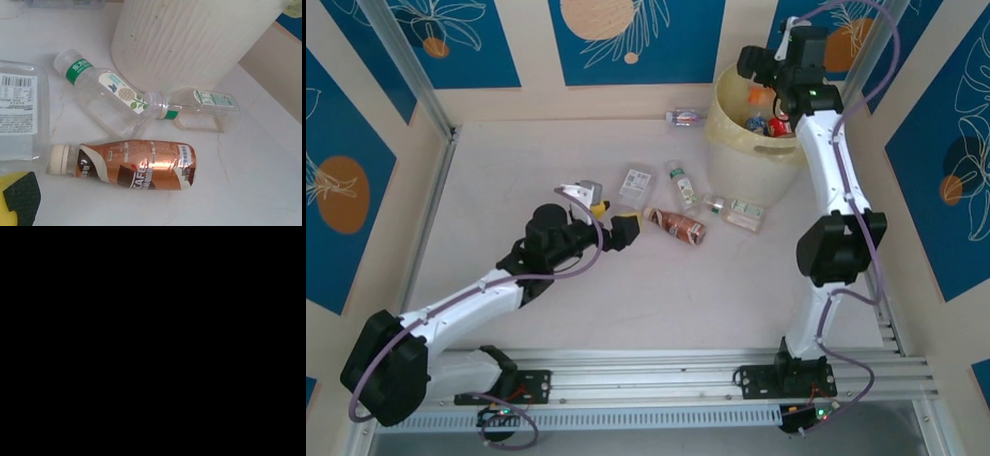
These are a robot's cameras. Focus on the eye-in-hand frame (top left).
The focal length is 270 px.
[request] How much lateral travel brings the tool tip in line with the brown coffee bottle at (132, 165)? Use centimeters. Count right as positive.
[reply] -4
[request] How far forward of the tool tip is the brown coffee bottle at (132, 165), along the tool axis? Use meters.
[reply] 0.16
